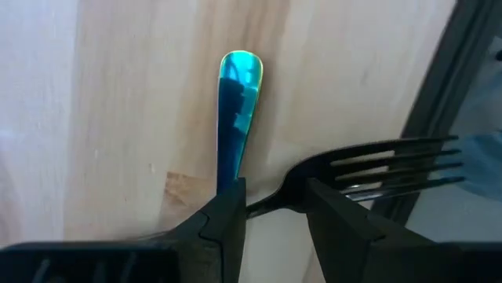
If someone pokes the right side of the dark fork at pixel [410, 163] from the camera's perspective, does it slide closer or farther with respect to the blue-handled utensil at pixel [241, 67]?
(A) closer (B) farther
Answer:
(A) closer
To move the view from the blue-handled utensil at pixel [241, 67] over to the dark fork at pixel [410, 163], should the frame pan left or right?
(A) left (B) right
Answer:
(B) right
